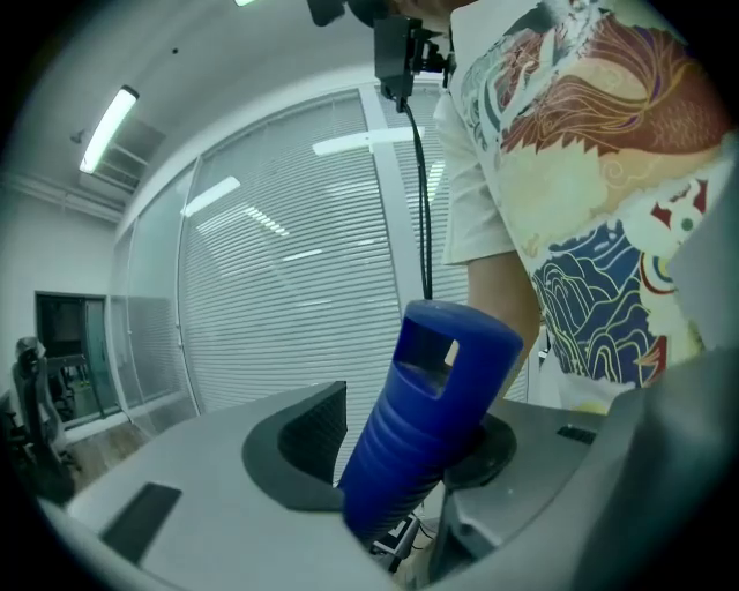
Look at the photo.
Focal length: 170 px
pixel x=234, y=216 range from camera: 70.4 centimetres
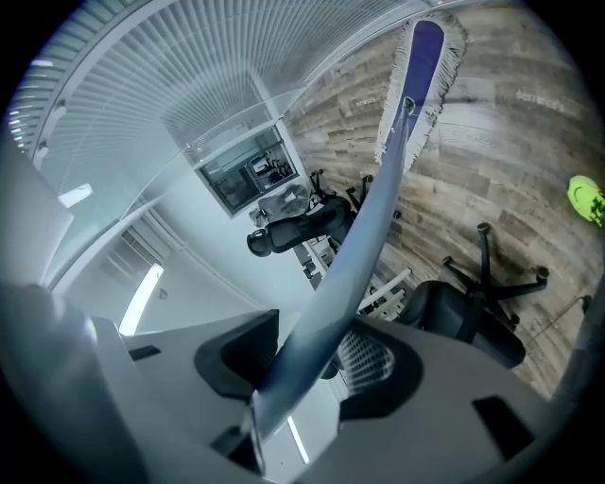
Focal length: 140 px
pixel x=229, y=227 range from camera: 289.1 centimetres
